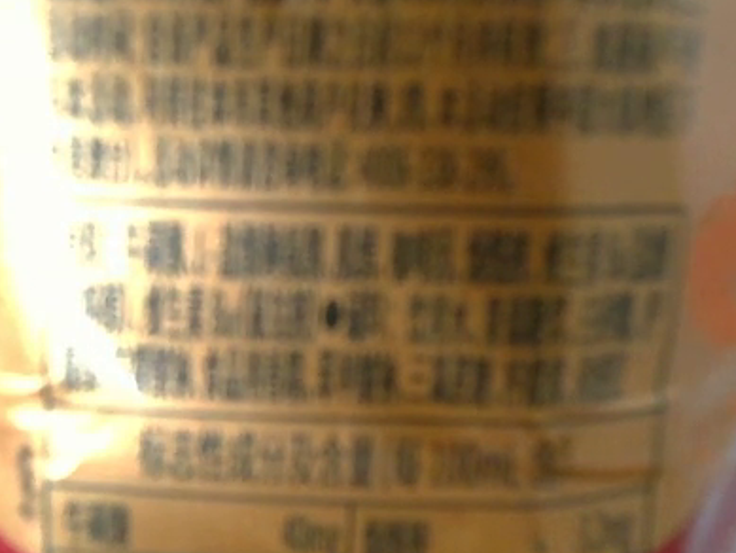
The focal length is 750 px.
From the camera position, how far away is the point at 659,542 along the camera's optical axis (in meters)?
0.053

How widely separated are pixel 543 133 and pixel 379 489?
0.080 feet

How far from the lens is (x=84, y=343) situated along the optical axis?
0.046 metres

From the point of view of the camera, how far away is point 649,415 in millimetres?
52

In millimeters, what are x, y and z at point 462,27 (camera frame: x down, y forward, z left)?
(-14, 44, -5)

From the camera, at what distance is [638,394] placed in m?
0.051

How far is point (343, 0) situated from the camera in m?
0.044

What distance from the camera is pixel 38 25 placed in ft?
0.149

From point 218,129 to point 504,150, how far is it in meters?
0.017

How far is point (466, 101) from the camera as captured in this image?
0.150 feet

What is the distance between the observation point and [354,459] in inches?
1.86

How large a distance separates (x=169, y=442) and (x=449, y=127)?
0.026 m

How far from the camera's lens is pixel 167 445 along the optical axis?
0.154 feet

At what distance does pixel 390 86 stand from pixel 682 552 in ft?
0.124

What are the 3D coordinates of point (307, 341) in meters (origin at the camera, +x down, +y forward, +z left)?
(0.004, 0.047, 0.004)

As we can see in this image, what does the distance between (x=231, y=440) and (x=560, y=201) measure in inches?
1.00

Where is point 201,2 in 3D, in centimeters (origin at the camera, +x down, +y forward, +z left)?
(-1.7, 4.5, 1.0)
